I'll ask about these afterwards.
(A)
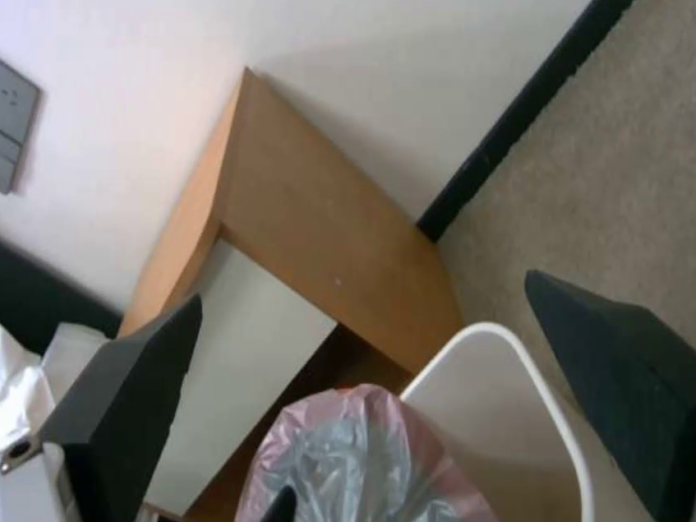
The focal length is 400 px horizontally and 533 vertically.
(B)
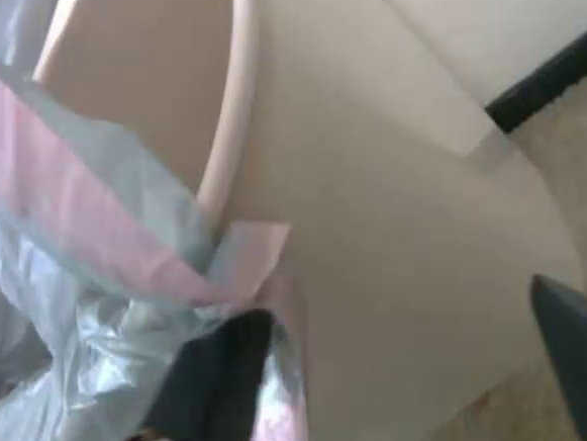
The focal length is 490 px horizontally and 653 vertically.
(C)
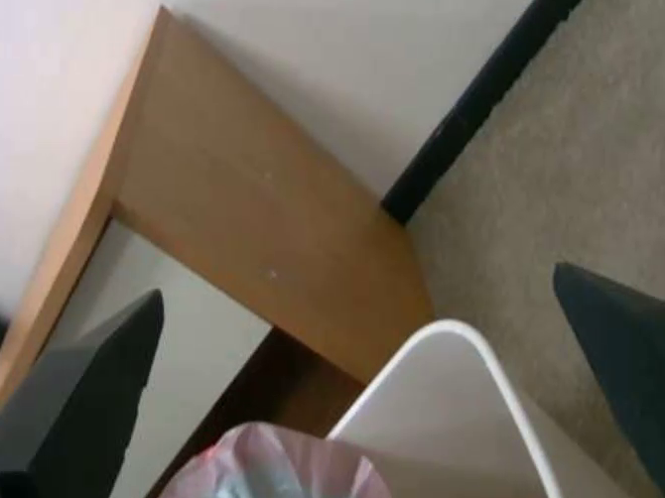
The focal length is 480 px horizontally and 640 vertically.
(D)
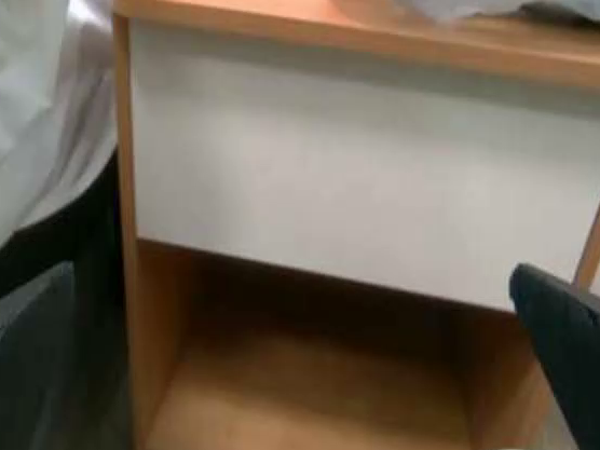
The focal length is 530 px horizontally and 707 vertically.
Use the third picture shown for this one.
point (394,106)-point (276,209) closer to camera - Point (276,209)
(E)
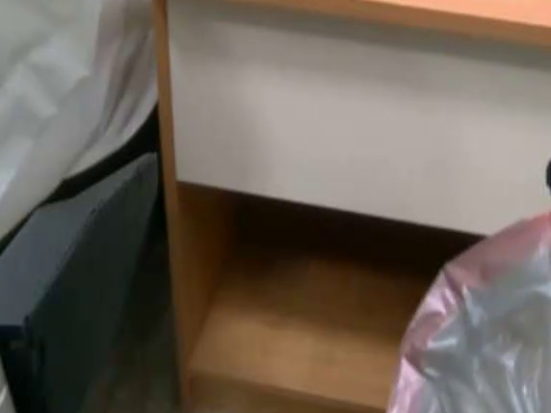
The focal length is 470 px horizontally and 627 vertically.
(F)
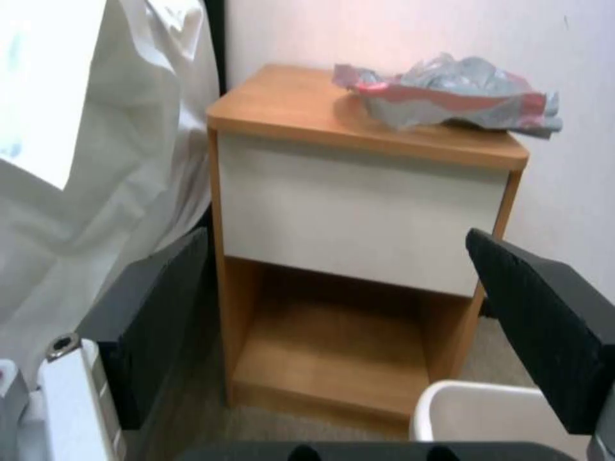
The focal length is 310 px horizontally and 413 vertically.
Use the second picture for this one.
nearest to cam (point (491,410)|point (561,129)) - Point (491,410)
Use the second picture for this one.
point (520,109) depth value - 72.7 centimetres
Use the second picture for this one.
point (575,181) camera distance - 63.4 centimetres
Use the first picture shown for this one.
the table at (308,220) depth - 48.1 centimetres
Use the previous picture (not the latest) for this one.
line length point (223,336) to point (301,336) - 10.3 centimetres
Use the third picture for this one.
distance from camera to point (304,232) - 52.4 centimetres
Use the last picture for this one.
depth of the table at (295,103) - 43.7 centimetres
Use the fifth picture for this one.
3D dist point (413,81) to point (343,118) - 6.6 centimetres
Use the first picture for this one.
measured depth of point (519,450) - 34.8 centimetres
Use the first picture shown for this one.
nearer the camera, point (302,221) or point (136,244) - Point (302,221)
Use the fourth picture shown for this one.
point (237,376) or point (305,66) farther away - Point (237,376)
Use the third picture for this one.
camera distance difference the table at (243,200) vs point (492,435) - 15.2 centimetres
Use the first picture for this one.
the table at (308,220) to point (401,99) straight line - 28.6 centimetres
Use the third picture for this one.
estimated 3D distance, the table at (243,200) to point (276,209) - 4.8 centimetres
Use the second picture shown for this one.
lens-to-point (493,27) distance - 66.6 centimetres
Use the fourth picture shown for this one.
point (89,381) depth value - 69.2 centimetres
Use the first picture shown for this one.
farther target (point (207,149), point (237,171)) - Point (207,149)
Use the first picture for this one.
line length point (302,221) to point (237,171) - 8.6 centimetres
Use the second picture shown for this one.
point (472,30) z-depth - 67.2 centimetres
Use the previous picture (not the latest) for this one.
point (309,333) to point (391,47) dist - 35.4 centimetres
